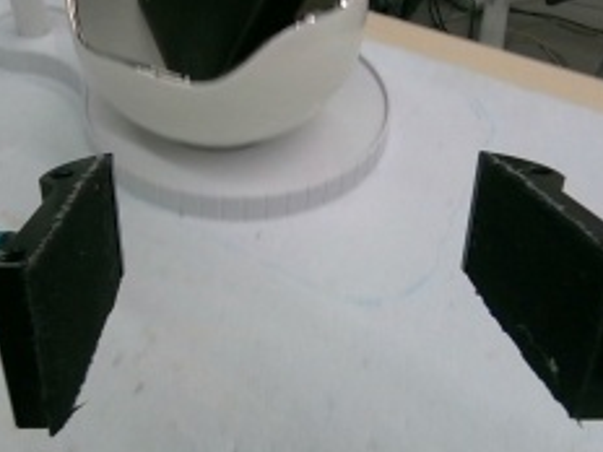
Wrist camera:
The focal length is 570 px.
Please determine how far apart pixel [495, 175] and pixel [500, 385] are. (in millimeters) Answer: About 132 millimeters
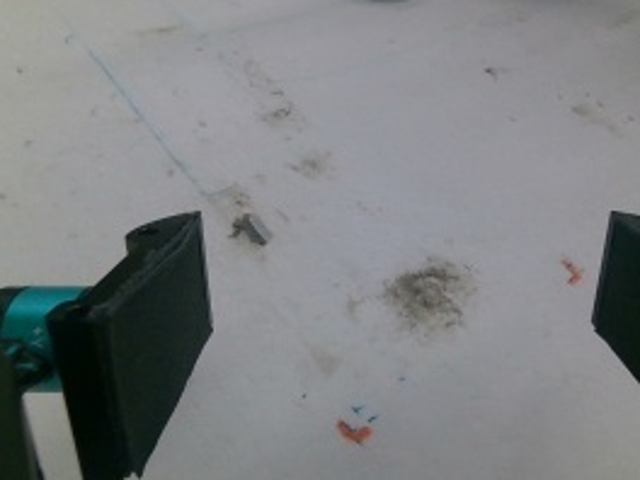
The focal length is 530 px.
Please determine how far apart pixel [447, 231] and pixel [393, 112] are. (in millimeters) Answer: About 77 millimeters
